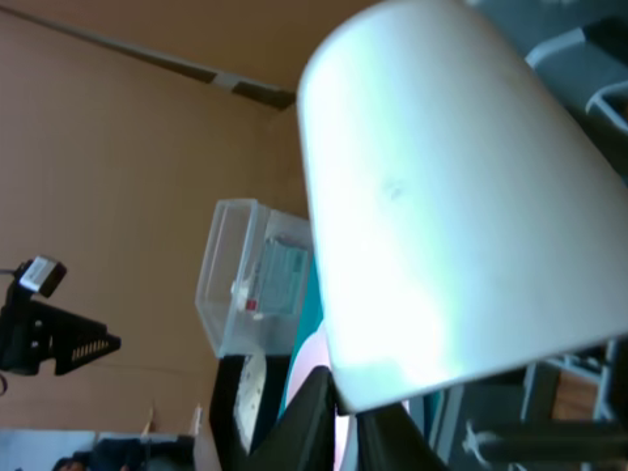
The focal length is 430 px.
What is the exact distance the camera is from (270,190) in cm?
87.6

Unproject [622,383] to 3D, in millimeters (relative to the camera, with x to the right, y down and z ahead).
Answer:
(127, 61, 165)

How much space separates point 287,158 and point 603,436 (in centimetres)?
71.8

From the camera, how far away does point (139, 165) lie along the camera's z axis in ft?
3.279

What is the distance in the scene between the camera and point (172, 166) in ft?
3.361

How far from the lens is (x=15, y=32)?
0.901 meters

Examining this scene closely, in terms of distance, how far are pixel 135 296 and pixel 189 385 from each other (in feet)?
0.840

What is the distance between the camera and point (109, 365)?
3.298ft

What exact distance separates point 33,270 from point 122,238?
48.9 centimetres

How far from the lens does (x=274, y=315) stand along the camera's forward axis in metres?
0.496

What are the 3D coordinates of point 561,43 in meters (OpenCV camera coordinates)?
(0.104, -0.081, 0.169)

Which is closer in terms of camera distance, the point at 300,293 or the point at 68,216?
the point at 300,293

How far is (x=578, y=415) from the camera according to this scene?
192 millimetres

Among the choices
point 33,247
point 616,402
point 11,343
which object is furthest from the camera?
point 33,247

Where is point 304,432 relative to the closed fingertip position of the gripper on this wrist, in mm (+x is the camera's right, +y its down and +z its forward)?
(-8, -5, -30)

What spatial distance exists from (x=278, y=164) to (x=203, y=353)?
1.712ft

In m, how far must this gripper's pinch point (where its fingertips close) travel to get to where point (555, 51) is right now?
0.168

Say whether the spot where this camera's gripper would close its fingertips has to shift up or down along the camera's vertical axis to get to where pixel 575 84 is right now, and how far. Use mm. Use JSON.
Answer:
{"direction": "up", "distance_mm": 104}

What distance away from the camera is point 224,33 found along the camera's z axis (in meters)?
0.743

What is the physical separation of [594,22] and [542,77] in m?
0.029

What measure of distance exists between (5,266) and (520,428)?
106.1 centimetres

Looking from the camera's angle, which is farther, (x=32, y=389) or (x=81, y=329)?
(x=32, y=389)

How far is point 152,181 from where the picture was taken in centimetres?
101.1

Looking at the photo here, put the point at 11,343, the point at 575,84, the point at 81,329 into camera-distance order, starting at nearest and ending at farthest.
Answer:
the point at 575,84 < the point at 11,343 < the point at 81,329

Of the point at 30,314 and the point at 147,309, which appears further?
the point at 147,309

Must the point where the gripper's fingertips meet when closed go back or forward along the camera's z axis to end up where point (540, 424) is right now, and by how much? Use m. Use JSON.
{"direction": "forward", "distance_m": 0.038}

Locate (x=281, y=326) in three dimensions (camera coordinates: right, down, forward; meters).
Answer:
(-0.036, 0.106, 0.502)
